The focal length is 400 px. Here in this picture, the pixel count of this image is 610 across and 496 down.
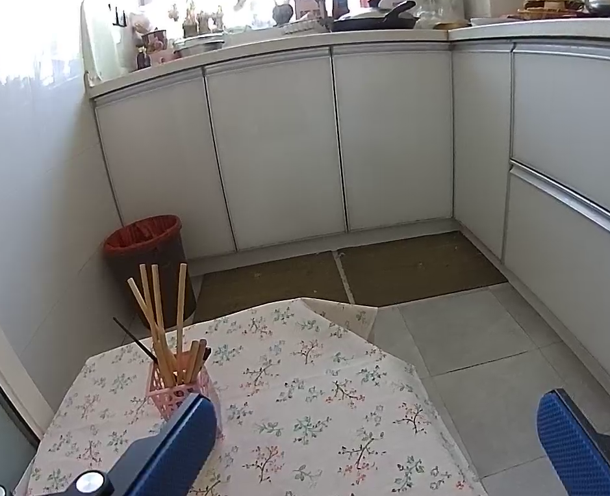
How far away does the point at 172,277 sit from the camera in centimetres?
118.3

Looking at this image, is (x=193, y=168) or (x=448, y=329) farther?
(x=193, y=168)

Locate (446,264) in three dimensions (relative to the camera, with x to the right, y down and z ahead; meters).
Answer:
(0.475, 0.051, 1.293)

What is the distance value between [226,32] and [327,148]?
2.810 ft

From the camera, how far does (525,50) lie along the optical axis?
29.97 inches

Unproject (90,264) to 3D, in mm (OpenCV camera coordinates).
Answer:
(-648, 35, 1080)

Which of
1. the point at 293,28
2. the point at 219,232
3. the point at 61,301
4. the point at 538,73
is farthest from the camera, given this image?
the point at 293,28

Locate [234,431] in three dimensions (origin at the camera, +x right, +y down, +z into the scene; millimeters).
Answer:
(-104, 245, 503)

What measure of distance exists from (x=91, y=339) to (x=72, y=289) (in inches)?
6.03

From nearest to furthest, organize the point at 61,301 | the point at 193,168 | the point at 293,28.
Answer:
the point at 61,301 → the point at 193,168 → the point at 293,28

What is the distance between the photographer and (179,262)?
1.204 m

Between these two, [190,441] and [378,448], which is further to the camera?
[378,448]

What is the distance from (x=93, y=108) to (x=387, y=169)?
3.418 ft

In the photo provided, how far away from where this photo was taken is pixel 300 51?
3.779 feet

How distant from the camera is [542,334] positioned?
35.56 inches

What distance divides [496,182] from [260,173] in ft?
2.437

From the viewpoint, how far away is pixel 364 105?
1.238m

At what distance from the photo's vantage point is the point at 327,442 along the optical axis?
461 millimetres

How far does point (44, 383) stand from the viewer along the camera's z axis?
73.9cm

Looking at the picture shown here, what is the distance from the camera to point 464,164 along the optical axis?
1258mm

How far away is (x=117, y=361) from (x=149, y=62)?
1.368 metres

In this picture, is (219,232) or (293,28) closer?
(219,232)

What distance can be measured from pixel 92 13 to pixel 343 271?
1304mm
